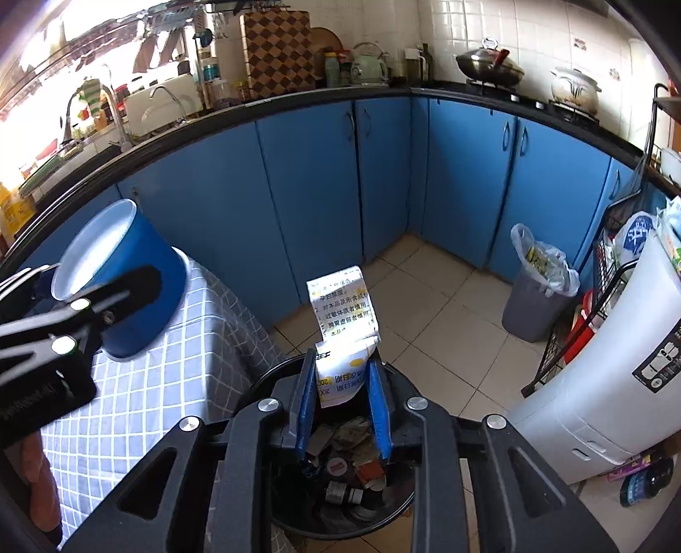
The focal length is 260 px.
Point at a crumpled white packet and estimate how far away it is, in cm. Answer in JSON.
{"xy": [342, 323], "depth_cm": 13.1}
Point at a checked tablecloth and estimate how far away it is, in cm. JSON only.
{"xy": [178, 383], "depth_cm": 21.4}
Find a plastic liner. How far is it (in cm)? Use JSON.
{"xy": [557, 273], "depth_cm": 66.2}
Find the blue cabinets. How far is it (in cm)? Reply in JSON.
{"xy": [298, 192], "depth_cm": 76.7}
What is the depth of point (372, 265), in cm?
123.9
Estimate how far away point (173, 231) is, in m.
0.542
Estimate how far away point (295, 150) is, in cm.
68.0
